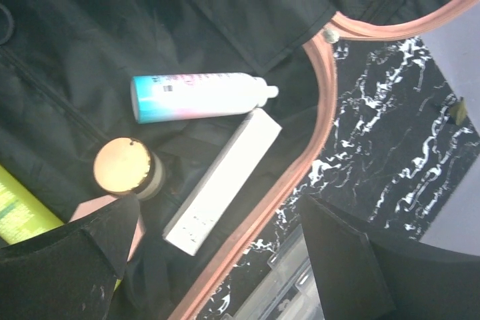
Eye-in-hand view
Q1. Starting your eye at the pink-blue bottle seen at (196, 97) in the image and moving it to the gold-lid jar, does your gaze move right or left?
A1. left

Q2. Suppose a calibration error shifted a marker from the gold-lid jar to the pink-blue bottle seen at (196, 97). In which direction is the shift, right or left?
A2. right

